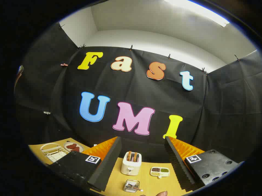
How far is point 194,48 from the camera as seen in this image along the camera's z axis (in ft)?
3.40

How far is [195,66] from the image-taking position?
930 mm

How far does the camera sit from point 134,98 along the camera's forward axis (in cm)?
82.5

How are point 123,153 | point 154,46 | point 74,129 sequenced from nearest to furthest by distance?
point 123,153, point 74,129, point 154,46

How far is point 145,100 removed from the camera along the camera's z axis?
2.690 feet

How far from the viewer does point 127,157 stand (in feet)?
1.57

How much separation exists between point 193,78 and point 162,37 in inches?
38.79

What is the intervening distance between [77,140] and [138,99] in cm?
85.4

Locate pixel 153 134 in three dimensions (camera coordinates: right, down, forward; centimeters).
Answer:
(19.9, 39.1, 74.6)

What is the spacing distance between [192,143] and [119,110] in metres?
0.92

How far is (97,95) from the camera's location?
2.767 feet

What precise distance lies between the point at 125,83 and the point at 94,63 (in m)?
0.50

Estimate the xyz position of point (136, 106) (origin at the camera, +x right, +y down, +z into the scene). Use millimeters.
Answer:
(47, 92, 808)

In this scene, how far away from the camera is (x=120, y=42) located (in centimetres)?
108.3

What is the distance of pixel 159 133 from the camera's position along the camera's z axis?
0.75 m

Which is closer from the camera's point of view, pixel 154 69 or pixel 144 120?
pixel 144 120

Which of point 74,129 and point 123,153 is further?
point 74,129

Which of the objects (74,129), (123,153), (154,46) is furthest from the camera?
(154,46)

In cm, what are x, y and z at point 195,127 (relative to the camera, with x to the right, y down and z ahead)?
(69.3, 36.9, 74.0)

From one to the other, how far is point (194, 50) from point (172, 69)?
0.85 metres

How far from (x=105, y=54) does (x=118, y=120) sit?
2.962 feet

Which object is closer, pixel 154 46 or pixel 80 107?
pixel 80 107

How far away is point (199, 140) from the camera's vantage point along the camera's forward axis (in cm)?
65.9
